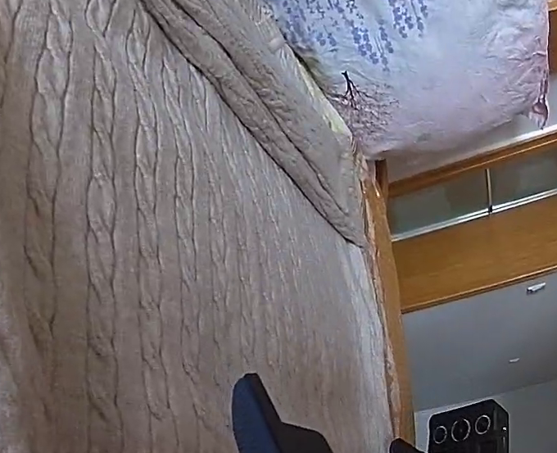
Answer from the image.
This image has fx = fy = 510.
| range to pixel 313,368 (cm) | 31 |
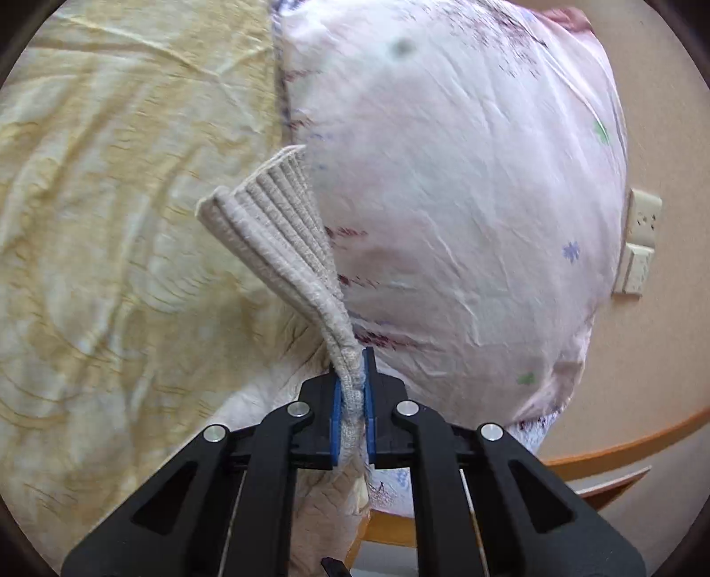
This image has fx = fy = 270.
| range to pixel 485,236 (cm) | 16 |
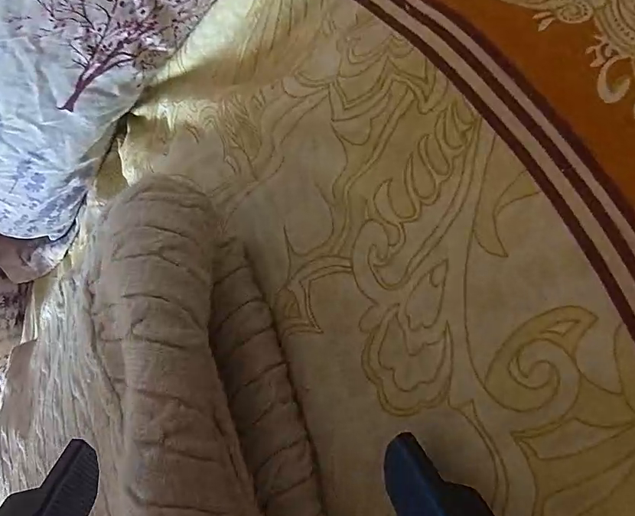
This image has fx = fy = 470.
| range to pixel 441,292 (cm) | 12 |
